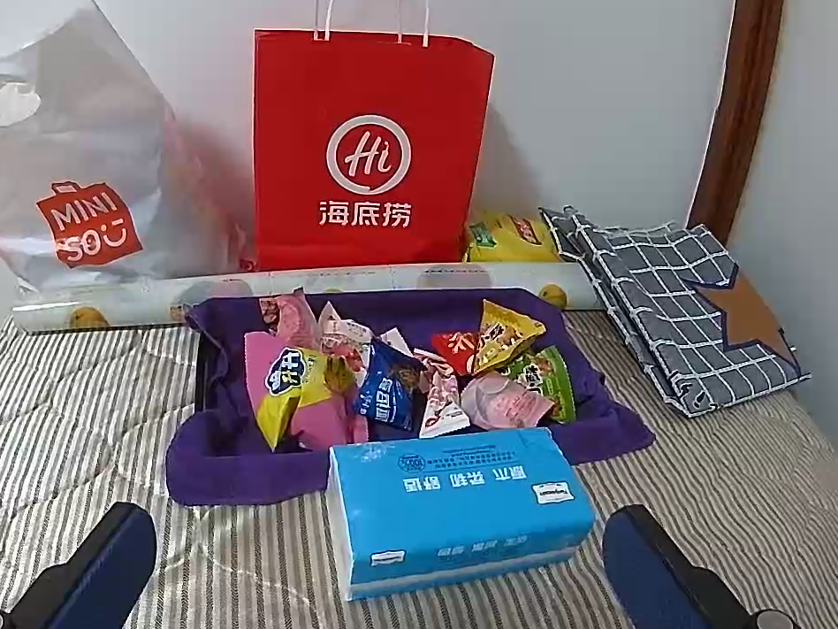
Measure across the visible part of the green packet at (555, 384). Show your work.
Physical span ≈ 6.0 cm
Endpoints: (522, 354), (575, 402)
Span in the image = √((575 − 522)² + (402 − 354)²) = 72 px
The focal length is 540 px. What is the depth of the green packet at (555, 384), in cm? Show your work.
Distance from the camera = focal length × physical span / span in the image = 540 × 6.0 / 72 = 45.0 cm
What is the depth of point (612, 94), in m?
0.64
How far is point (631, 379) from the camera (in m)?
0.52
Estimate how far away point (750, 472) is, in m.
0.42
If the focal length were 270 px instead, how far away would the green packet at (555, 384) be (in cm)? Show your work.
Distance from the camera = focal length × physical span / span in the image = 270 × 6.0 / 72 = 22.5 cm
